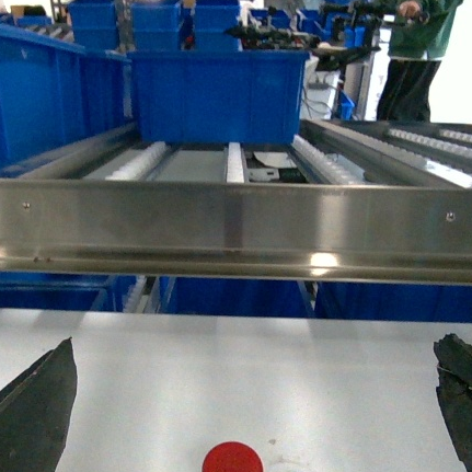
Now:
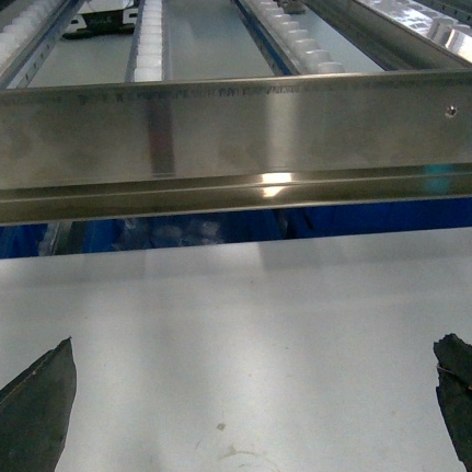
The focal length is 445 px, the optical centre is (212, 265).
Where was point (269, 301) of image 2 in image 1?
[315, 359]
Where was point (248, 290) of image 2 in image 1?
[297, 350]
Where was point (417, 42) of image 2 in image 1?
[431, 179]
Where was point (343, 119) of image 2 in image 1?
[373, 216]
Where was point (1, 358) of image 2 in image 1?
[101, 377]
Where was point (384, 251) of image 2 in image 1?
[413, 334]
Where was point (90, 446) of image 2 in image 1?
[167, 443]
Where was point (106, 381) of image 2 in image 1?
[182, 400]
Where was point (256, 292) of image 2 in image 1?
[305, 353]
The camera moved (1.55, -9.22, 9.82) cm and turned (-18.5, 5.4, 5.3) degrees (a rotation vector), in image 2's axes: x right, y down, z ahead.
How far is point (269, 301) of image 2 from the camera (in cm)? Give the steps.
Same point in image 1: (315, 359)
Lens distortion: small
Corrected for the turn = (315, 359) rotated by (18.5, -5.4, -5.3) degrees = (272, 206)
Shift in y = 206 - 301 = -95 px
Pixels from centre = 206 - 265 = -59 px
Depth = (focal length * move down - pixels from centre * move ahead) / shift = (445 * (-9.22) - (-59) * 9.82) / (-95) = (-4102.9 - (-579.38)) / (-95) = -3523.52 / (-95) = 37.1 cm
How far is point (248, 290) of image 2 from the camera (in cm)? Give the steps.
Same point in image 1: (297, 350)
Lens distortion: small
Corrected for the turn = (297, 350) rotated by (18.5, -5.4, -5.3) degrees = (254, 199)
Shift in y = 199 - 290 = -91 px
Pixels from centre = 199 - 265 = -66 px
Depth = (focal length * move down - pixels from centre * move ahead) / shift = (445 * (-9.22) - (-66) * 9.82) / (-91) = (-4102.9 - (-648.12)) / (-91) = -3454.78 / (-91) = 38.0 cm
